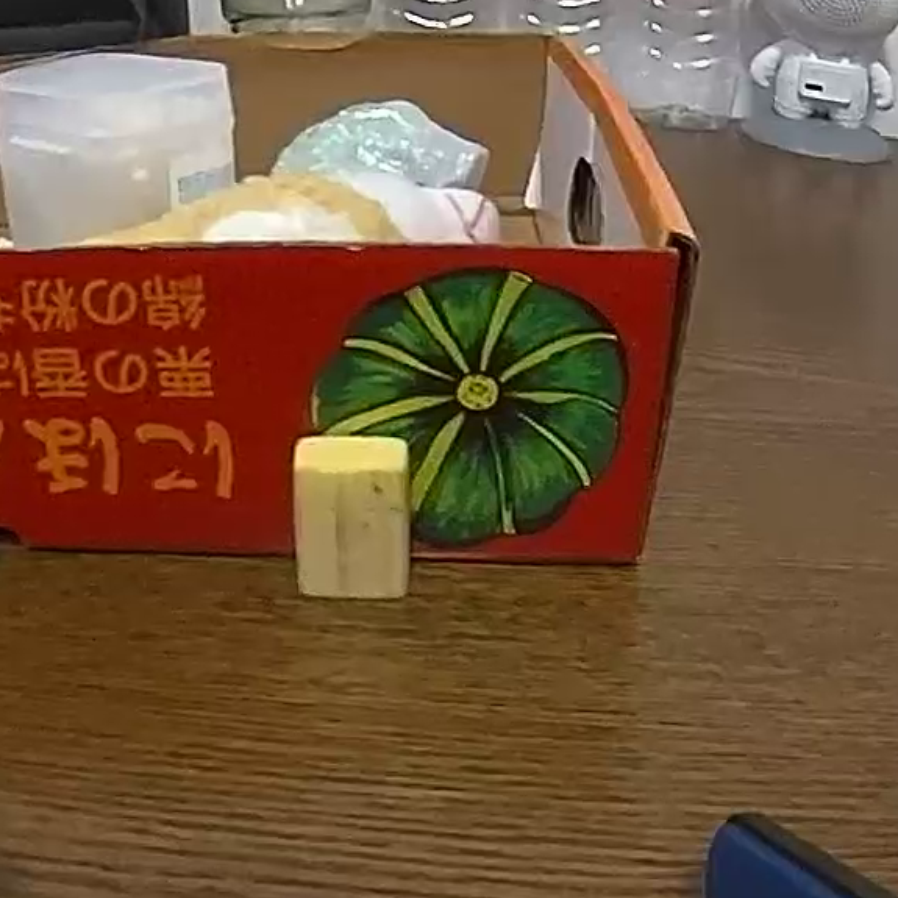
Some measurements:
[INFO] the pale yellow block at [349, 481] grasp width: 22 mm
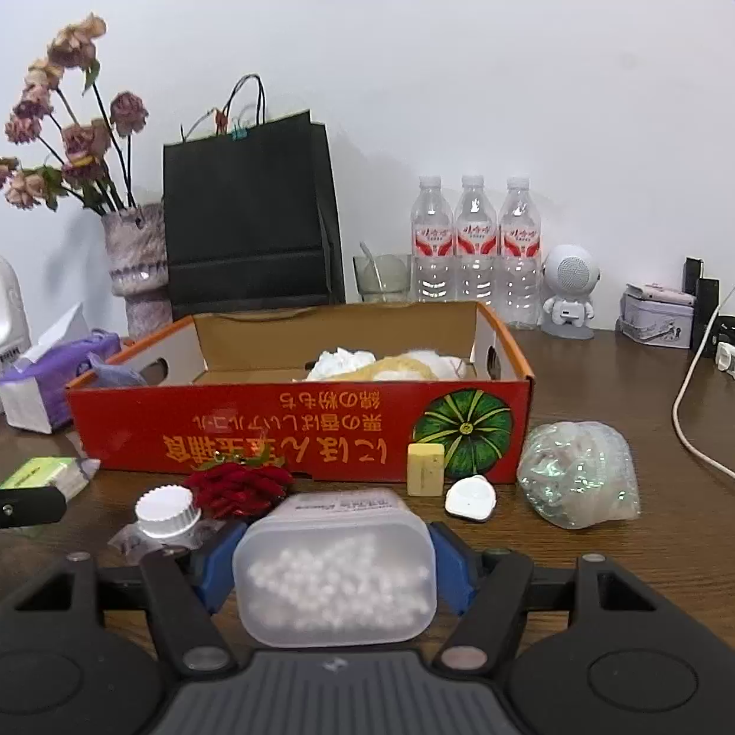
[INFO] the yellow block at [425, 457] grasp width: 21 mm
